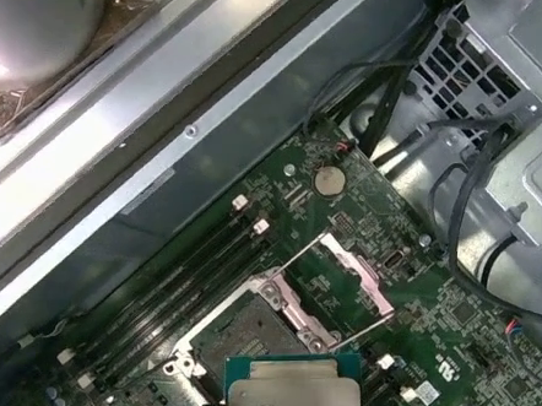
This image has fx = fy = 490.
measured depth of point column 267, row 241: 31.4 centimetres
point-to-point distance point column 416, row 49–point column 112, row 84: 21.6 centimetres
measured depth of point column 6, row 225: 35.1 centimetres
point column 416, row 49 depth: 32.4 centimetres
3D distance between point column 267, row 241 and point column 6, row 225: 19.4 centimetres
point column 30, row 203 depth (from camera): 35.3 centimetres
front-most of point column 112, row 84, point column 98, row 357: Point column 98, row 357
